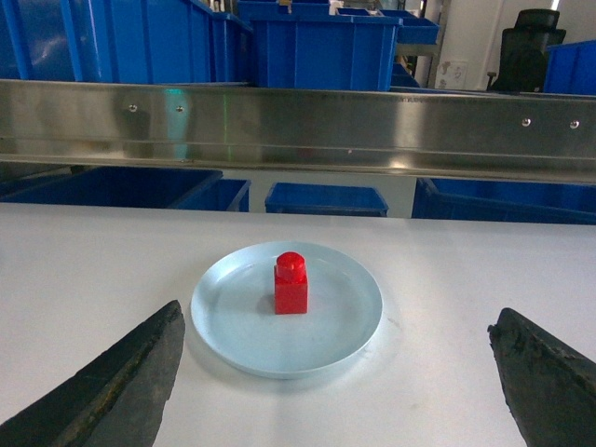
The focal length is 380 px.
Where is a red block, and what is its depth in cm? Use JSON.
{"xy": [291, 267], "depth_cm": 34.3}
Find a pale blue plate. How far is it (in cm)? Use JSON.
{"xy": [265, 344], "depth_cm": 33.5}
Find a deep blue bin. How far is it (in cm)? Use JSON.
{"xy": [440, 197], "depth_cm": 77.8}
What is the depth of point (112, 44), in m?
0.449
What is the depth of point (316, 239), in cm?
48.9
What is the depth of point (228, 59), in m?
0.882
